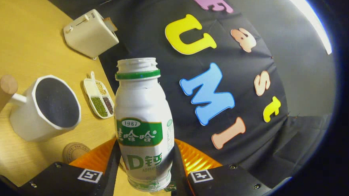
shallower of the white plastic bottle at 143,120 and the small white divided dish at 98,98: The white plastic bottle
d(the small white divided dish at 98,98, the white plastic bottle at 143,120): 39.8 centimeters
the round brown coaster at 74,151 range from camera: 17.7 centimeters
the point at 82,64 z distance from camera: 45.2 centimeters
the point at 249,127 depth beyond the point at 215,165: 78.4 centimeters
